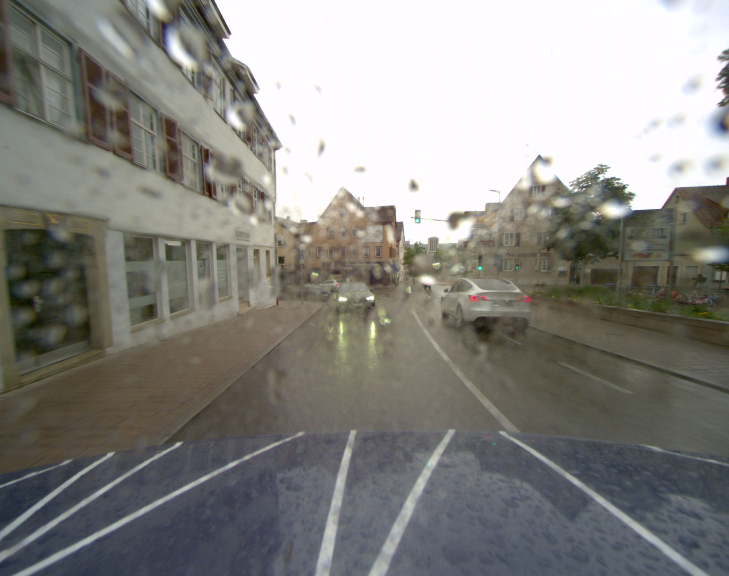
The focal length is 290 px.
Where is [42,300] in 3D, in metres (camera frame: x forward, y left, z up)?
(4.45, 5.15, -0.21)

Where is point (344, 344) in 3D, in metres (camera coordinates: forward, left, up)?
(7.67, 0.55, -1.47)

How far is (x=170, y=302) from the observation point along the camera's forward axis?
7584 mm

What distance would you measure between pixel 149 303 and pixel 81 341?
6.03 ft

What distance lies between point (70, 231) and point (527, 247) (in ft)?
134

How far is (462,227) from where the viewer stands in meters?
20.9

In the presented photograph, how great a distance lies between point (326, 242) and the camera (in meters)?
43.2

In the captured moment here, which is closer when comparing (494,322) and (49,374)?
(49,374)

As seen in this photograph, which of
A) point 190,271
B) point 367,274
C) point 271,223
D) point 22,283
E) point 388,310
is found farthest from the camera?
point 367,274

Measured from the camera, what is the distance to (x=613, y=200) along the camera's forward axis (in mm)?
15667

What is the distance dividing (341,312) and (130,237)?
9303mm

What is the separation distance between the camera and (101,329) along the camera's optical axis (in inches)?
207

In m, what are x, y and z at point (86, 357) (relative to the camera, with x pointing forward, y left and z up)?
(5.14, 5.10, -1.27)

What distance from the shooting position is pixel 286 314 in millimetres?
14055

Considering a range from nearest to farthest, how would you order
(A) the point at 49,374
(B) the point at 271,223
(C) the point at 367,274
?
(A) the point at 49,374 → (B) the point at 271,223 → (C) the point at 367,274

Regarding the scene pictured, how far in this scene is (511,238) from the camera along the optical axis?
3732cm

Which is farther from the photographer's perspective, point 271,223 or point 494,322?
point 271,223

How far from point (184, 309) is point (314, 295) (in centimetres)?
1573

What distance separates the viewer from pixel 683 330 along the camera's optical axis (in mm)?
7113

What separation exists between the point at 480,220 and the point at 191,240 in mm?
18414

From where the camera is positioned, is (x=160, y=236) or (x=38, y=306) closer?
(x=38, y=306)

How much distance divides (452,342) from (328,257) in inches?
1454

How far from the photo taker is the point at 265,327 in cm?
1001
